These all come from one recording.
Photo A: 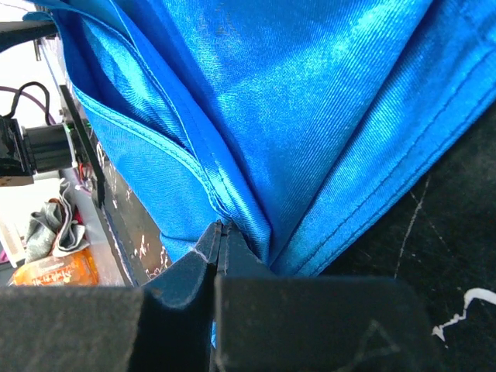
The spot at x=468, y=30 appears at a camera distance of 6.5 cm.
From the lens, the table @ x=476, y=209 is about 7.0 cm away.
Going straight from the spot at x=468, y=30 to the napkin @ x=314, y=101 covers 3.9 cm.
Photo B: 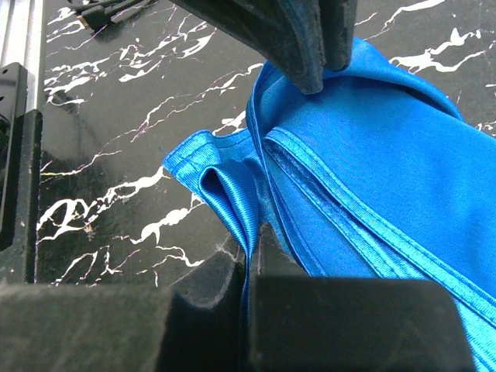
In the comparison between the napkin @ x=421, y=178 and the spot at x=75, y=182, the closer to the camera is the napkin @ x=421, y=178.
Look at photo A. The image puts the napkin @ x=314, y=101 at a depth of 9.6 cm.
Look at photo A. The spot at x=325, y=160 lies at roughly 9.9 cm from the camera.
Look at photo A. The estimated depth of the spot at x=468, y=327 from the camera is 7.7 cm.
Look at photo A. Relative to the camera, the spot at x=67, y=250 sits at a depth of 67.9 cm.
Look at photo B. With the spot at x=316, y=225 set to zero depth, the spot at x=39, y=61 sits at 18.5 cm.
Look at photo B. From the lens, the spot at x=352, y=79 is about 16.8 cm away.
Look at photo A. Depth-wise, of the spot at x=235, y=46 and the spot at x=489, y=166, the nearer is the spot at x=489, y=166.
